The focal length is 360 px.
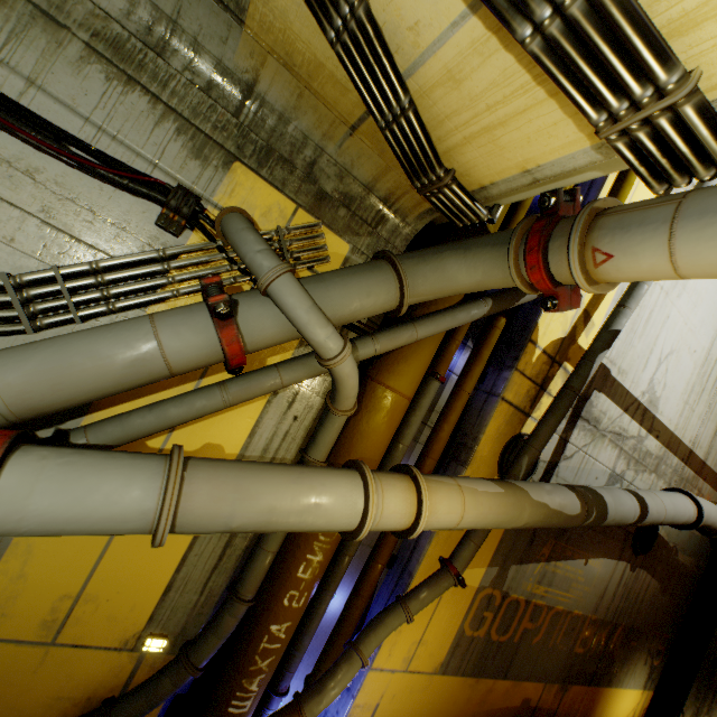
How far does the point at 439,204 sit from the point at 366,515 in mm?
2838

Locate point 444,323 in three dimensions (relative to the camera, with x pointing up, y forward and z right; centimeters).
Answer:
(39, 394, 94)

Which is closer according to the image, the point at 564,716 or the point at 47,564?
the point at 47,564

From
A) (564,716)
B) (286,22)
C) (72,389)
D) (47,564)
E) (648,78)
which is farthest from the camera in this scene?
(564,716)

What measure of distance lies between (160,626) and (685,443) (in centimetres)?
996

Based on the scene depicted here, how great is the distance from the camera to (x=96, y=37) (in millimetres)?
2666

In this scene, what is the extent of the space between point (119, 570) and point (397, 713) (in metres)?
4.53

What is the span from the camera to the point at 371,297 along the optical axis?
3.15m

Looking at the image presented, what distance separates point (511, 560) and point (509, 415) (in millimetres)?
2475

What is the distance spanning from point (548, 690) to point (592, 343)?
263 inches

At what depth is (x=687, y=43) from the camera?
5.16 feet

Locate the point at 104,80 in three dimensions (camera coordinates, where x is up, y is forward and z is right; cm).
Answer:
(211, 272, -193)

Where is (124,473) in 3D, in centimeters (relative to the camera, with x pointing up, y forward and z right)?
(-69, 216, -141)

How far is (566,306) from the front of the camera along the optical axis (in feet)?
9.24

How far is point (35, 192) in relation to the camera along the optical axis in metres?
2.64

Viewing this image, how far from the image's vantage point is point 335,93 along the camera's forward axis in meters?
2.87

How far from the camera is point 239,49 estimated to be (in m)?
2.87

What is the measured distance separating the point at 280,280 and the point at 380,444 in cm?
220

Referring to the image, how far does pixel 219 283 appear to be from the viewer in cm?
259

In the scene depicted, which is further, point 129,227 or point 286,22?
point 129,227

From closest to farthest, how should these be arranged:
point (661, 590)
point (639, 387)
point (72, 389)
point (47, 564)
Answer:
point (72, 389) → point (47, 564) → point (639, 387) → point (661, 590)

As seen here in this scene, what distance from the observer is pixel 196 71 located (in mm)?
2943

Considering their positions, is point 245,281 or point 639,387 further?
point 639,387
